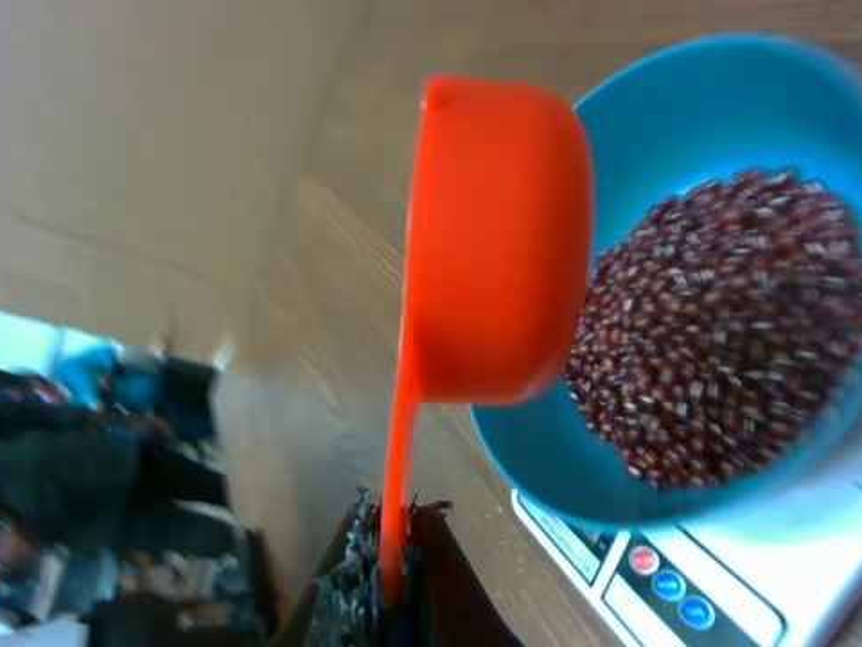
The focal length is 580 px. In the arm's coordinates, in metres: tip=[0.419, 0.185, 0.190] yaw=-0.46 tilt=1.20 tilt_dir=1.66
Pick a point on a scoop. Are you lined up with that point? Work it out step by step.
Scoop: pixel (498, 236)
Going straight down, the gripper lands at: (846, 585)
Offset right in the picture: about 0.028 m (as if seen from straight overhead; perspective puts the point's pixel left of the landing spot)
Offset up in the picture: about 0.042 m
Picture right, in the arm's axes = (cos(yaw), sin(yaw)) = (cos(-0.46), sin(-0.46)) = (0.896, -0.444)
Picture up, in the arm's axes = (-sin(yaw), cos(yaw)) = (0.444, 0.896)
Move = offset right * picture right + offset up * picture up = 0.028 * (0.896, -0.444) + 0.042 * (0.444, 0.896) = (0.044, 0.025) m
New position = tip + move = (0.419, 0.185) + (0.044, 0.025) = (0.463, 0.210) m
Length of the move = sqrt(0.044^2 + 0.025^2) = 0.051 m
Lined up (within 0.02 m)? 0.051 >= 0.02, so no
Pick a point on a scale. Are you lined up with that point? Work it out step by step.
Scale: pixel (749, 576)
Going straight down, the gripper lands at: (846, 585)
Offset right in the picture: about -0.029 m
Offset up in the picture: about 0.005 m
Picture right, in the arm's axes = (cos(yaw), sin(yaw)) = (cos(-0.46), sin(-0.46)) = (0.896, -0.444)
Picture up, in the arm's axes = (-sin(yaw), cos(yaw)) = (0.444, 0.896)
Move = offset right * picture right + offset up * picture up = -0.029 * (0.896, -0.444) + 0.005 * (0.444, 0.896) = (-0.024, 0.017) m
New position = tip + move = (0.419, 0.185) + (-0.024, 0.017) = (0.395, 0.202) m
Length of the move = sqrt((-0.024)^2 + 0.017^2) = 0.029 m
Lined up (within 0.02 m)? 0.029 >= 0.02, so no
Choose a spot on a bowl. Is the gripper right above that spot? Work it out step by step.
Bowl: pixel (738, 101)
Going straight down, the gripper lands at: (846, 585)
Offset right in the picture: about 0.034 m (as if seen from straight overhead; perspective puts the point's pixel left of the landing spot)
Offset up in the picture: about 0.154 m
Picture right, in the arm's axes = (cos(yaw), sin(yaw)) = (cos(-0.46), sin(-0.46)) = (0.896, -0.444)
Picture up, in the arm's axes = (-sin(yaw), cos(yaw)) = (0.444, 0.896)
Move = offset right * picture right + offset up * picture up = 0.034 * (0.896, -0.444) + 0.154 * (0.444, 0.896) = (0.099, 0.123) m
New position = tip + move = (0.419, 0.185) + (0.099, 0.123) = (0.518, 0.308) m
Length of the move = sqrt(0.099^2 + 0.123^2) = 0.158 m
Lined up (within 0.02 m)? 0.158 >= 0.02, so no
